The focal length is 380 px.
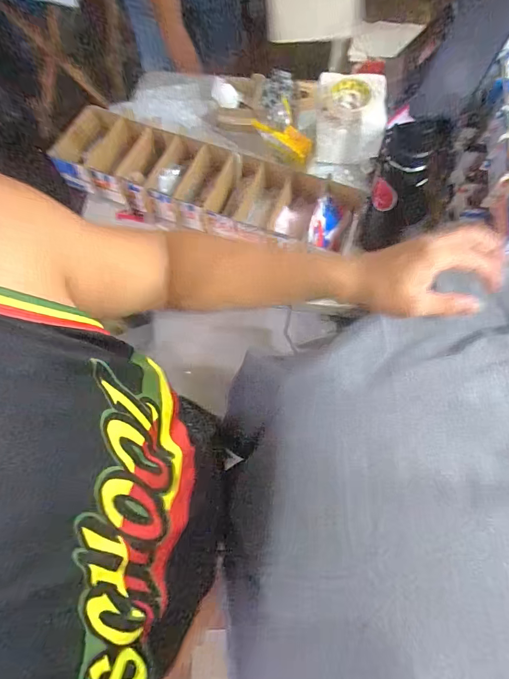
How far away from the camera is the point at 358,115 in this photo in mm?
758

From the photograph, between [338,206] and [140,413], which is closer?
[140,413]

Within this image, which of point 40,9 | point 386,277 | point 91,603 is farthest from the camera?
point 40,9

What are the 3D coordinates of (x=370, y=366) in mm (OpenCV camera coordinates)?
(167, 39, 531)

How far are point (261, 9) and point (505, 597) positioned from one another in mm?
1495

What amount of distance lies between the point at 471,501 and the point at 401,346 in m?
0.223

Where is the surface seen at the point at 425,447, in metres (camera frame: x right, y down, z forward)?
(0.213, 0.133, 0.455)

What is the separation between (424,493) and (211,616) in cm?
107.5

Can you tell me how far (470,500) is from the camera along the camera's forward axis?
16.28 inches

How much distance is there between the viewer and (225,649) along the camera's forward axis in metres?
1.195

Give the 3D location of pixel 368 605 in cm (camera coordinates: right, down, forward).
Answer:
(12.4, 28.4, 40.4)

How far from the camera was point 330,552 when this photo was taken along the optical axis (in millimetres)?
443

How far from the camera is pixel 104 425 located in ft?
0.834

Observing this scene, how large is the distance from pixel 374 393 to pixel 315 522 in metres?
0.179

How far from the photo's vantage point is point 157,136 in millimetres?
805

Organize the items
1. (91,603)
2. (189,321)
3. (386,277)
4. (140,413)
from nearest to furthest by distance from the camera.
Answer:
(91,603) → (140,413) → (386,277) → (189,321)

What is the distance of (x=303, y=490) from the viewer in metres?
0.487

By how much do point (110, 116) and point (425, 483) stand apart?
2.933ft

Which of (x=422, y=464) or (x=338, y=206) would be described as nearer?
(x=422, y=464)

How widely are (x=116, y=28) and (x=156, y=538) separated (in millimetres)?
2216

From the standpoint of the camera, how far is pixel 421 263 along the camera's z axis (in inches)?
13.34

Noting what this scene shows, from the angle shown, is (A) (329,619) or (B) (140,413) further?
(A) (329,619)

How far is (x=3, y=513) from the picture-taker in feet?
0.646
